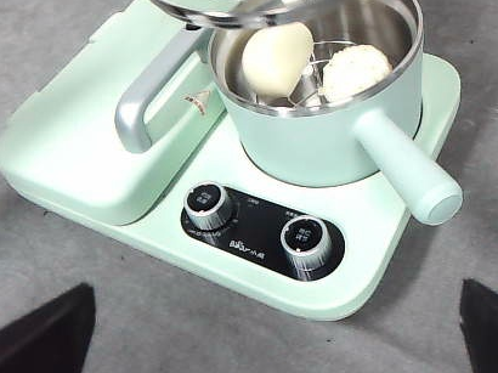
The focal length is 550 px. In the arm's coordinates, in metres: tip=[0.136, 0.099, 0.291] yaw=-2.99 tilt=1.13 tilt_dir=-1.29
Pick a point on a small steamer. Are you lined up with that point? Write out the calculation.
Small steamer: pixel (318, 116)
Spot straight below the gripper: below the picture
Offset right in the picture ~ -0.008 m
Offset up in the picture ~ 0.205 m
Picture right, in the arm's axes = (cos(yaw), sin(yaw)) = (cos(-2.99), sin(-2.99)) = (-0.989, -0.151)
Picture up, in the arm's axes = (-sin(yaw), cos(yaw)) = (0.151, -0.989)
Move = offset right * picture right + offset up * picture up = -0.008 * (-0.989, -0.151) + 0.205 * (0.151, -0.989) = (0.039, -0.202) m
New position = tip + move = (0.136, 0.099) + (0.039, -0.202) = (0.175, -0.103) m
Length of the move = sqrt(0.039**2 + (-0.202)**2) = 0.206 m
Lined up (within 0.02 m)? 0.206 >= 0.02, so no
